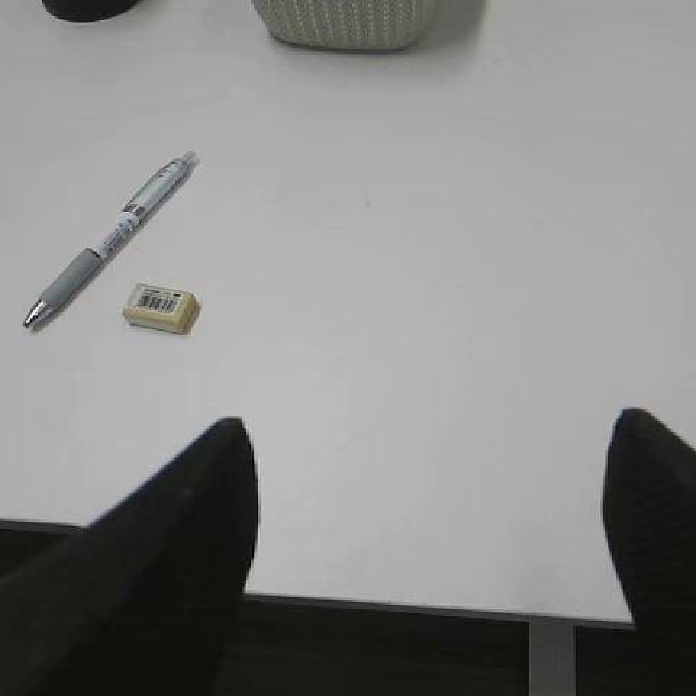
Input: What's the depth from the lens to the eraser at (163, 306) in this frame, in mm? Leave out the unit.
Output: 383
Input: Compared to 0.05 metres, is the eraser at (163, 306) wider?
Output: no
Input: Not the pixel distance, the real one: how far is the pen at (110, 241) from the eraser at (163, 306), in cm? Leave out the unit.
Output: 6.4
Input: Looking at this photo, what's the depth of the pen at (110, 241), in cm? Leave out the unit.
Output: 41.3
